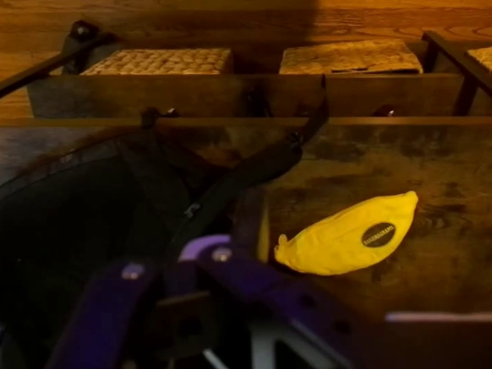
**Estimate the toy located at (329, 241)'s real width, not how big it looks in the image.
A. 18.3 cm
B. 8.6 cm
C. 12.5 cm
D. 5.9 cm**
B

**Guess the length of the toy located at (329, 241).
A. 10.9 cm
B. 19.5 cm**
B

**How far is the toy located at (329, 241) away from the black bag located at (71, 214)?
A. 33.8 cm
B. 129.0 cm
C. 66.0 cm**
A

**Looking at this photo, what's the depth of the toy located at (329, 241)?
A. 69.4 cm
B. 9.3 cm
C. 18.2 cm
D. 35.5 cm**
A

